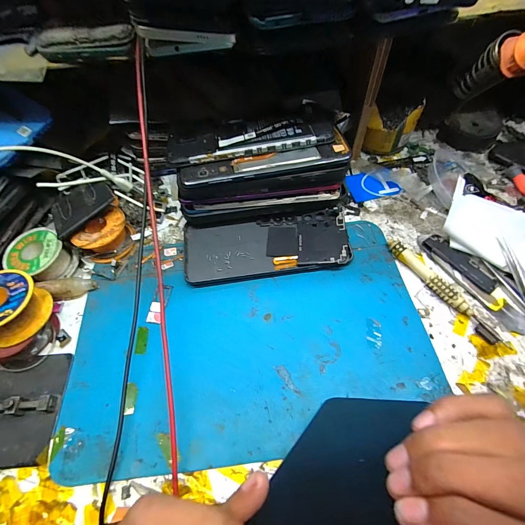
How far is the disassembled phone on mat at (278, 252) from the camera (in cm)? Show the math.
Edges: (183, 257), (348, 236)
Physical size ≈ 16.6 cm
Apparent size = sqrt((348 - 183)^2 + (257 - 236)^2) = 166 px
Focal length ≈ 300 px
Distance = focal length * physical size / apparent size = 300 * 16.6 / 166 = 30.0 cm
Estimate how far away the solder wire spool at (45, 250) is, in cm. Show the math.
Edges: (1, 258), (79, 258)
Physical size ≈ 7.6 cm
Apparent size = 79 - 1 = 78 px
Distance = focal length * physical size / apparent size = 300 * 7.6 / 78 = 29.2 cm
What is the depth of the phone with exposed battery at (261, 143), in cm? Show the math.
Edges: (167, 151), (334, 127)
Physical size ≈ 16.2 cm
Apparent size = sqrt((334 - 167)^2 + (151 - 127)^2) = 169 px
Distance = focal length * physical size / apparent size = 300 * 16.2 / 169 = 28.8 cm
